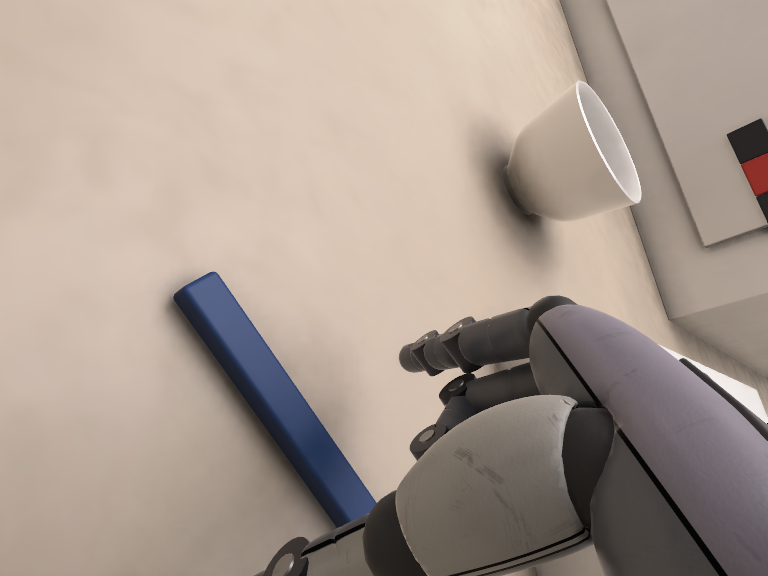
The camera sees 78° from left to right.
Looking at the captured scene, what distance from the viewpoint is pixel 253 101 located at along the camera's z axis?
8.58 inches

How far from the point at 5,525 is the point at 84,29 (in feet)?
0.523

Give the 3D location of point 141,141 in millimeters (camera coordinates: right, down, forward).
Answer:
(-87, -52, 170)

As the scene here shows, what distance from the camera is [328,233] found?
0.223 meters

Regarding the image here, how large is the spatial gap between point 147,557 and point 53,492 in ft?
0.099

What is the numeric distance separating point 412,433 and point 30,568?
5.63 inches

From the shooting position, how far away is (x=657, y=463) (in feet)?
0.205

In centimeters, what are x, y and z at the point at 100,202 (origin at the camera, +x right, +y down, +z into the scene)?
(-9.1, -2.7, 15.2)

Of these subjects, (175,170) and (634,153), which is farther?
(634,153)

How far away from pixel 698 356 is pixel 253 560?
75.0 centimetres

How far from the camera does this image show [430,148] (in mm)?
325

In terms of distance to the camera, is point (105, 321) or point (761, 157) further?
point (761, 157)

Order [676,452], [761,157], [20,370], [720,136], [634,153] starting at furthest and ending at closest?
[634,153] → [720,136] → [761,157] → [20,370] → [676,452]

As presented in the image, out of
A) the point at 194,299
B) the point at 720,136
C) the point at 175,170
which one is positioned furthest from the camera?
the point at 720,136

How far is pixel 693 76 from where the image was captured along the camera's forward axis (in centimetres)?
68.6

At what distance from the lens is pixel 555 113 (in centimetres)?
34.9

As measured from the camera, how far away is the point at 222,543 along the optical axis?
0.143 m

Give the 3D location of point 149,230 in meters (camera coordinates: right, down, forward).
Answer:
(-0.079, -0.019, 0.161)

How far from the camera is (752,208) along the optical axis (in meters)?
0.598

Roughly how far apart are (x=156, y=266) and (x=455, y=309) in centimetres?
16.9

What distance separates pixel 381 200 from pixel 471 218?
0.308 feet

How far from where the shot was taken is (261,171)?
206mm
